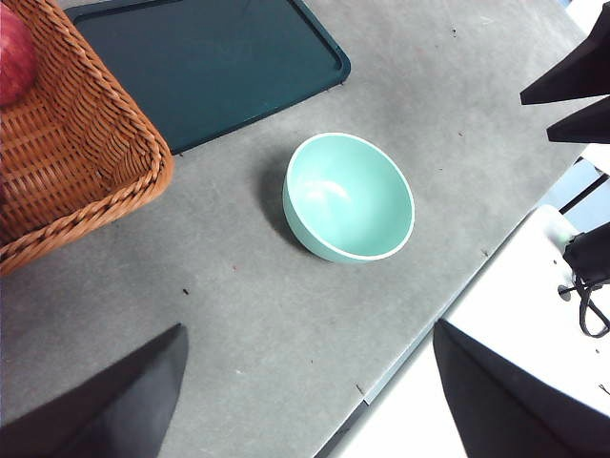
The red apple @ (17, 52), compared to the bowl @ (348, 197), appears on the left side in the image.
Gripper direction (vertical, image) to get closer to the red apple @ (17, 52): up.
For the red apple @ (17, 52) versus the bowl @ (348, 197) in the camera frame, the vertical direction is up.
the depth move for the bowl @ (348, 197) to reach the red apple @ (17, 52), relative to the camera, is closer
